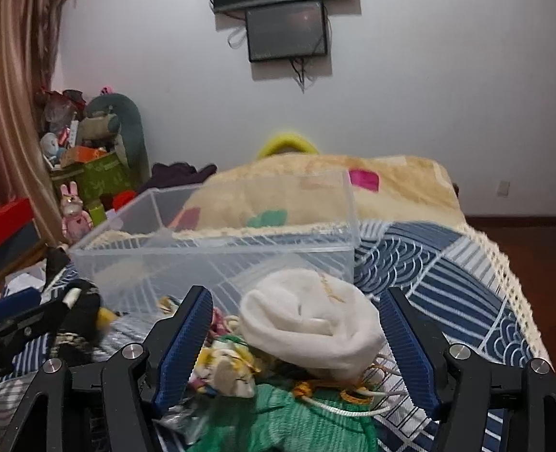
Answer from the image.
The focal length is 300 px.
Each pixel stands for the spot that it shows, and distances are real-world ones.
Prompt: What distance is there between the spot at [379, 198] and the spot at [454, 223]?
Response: 18.9cm.

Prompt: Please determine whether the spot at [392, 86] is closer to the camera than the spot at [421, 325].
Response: Nope.

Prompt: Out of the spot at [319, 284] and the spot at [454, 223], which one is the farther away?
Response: The spot at [454, 223].

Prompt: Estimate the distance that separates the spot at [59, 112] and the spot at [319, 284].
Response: 214.0cm.

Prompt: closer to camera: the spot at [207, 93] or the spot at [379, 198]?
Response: The spot at [379, 198].

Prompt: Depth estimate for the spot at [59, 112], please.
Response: 148.5cm.

